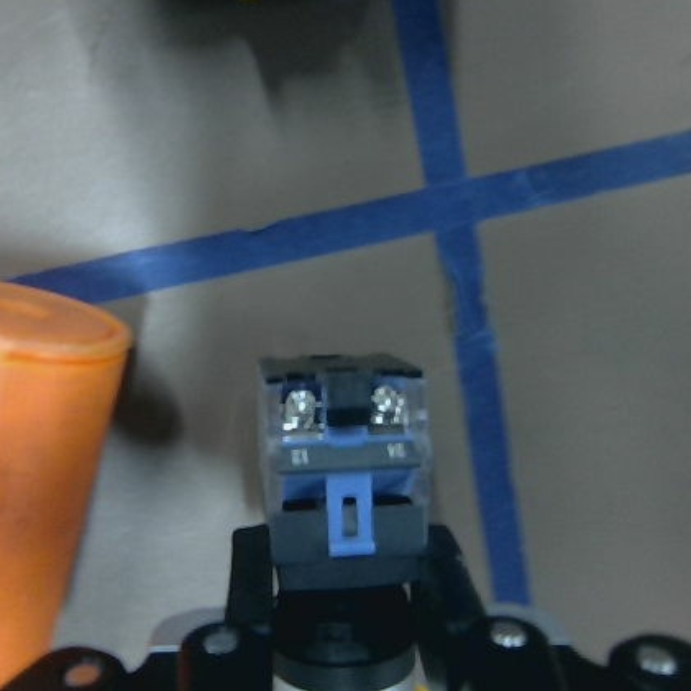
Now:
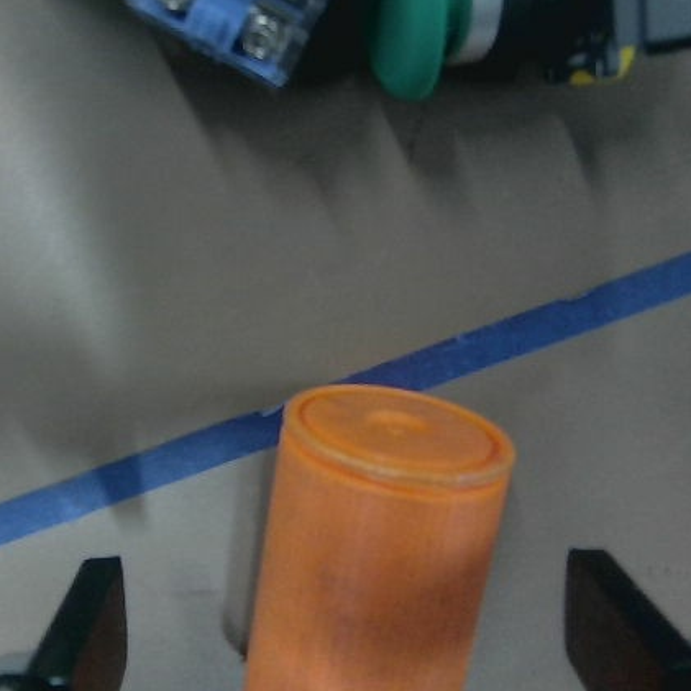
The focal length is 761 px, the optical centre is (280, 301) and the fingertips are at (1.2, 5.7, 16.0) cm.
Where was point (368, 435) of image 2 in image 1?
out of view
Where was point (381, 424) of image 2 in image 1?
[0, 306]
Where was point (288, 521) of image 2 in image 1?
out of view
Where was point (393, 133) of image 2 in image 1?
[76, 33]
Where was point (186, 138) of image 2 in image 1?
out of view
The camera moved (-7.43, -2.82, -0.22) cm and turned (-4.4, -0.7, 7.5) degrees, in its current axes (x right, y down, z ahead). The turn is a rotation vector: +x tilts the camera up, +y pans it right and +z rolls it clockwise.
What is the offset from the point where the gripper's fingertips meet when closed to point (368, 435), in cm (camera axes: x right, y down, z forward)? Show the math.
Same point in image 1: out of view, so can't triangulate
Depth by eye ≈ 14.8 cm
Right of the camera = (x - centre x) × depth / focal length = (368 - 280) × 14.8 / 761 = 1.7 cm
Down from the camera = (y - centre y) × depth / focal length = (435 - 301) × 14.8 / 761 = 2.6 cm
From the fingertips = (right, down, depth) - fingertips = (1.7, 2.6, 14.8) - (1.2, 5.7, 16.0) = (0.5, -3.1, -1.2) cm
Between the fingers? no
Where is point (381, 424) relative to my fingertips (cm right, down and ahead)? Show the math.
Same point in image 1: (0, 306)
Lens distortion: small
Corrected for the turn = (0, 306) rotated by (4.4, 0.7, -7.5) degrees = (10, 284)
Parallax in x = 10 - 381 = -371 px
Pixels from centre = 10 - 280 = -270 px
Depth = (focal length × move right - pixels from centre × move ahead) / parallax = (761 × (-7.43) - (-270) × (-0.22)) / (-371) = (-5654.23 - 59.4) / (-371) = -5713.63 / (-371) = 15.4 cm
Right of the camera = (x - centre x) × depth / focal length = (381 - 280) × 15.4 / 761 = 2.0 cm
Down from the camera = (y - centre y) × depth / focal length = (424 - 301) × 15.4 / 761 = 2.5 cm
From the fingertips = (right, down, depth) - fingertips = (2.0, 2.5, 15.4) - (1.2, 5.7, 16.0) = (0.8, -3.2, -0.6) cm
Between the fingers? no
